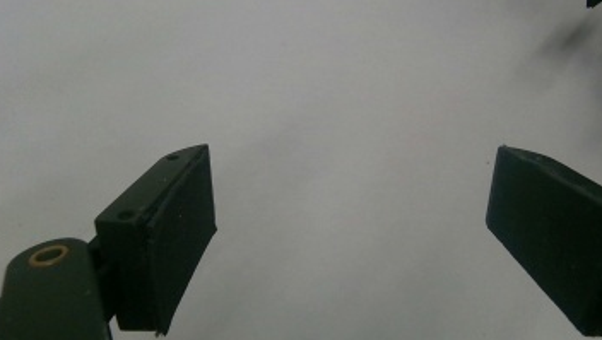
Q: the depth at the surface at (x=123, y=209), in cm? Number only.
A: 7.1
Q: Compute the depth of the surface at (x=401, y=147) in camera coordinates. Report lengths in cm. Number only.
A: 20.6
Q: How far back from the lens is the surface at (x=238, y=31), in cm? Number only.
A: 20.8
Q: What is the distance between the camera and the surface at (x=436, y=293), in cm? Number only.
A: 17.8
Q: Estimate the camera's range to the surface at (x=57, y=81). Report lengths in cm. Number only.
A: 17.2
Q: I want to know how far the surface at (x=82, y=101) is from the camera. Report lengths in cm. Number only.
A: 17.1
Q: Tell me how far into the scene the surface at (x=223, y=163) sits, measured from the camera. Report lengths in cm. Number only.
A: 17.6
